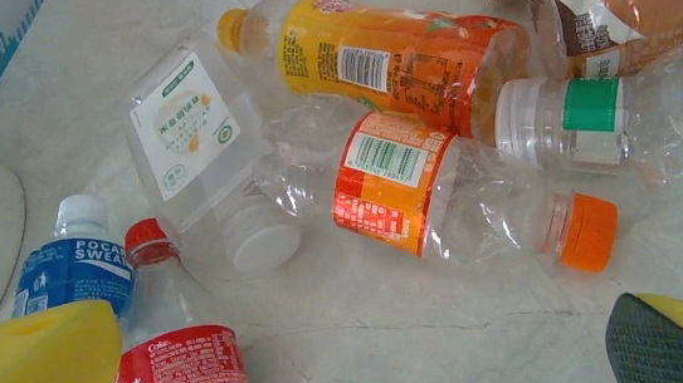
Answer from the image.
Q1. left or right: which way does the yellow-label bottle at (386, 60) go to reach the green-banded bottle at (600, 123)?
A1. right

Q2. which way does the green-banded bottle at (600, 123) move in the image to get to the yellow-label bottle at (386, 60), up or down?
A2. up

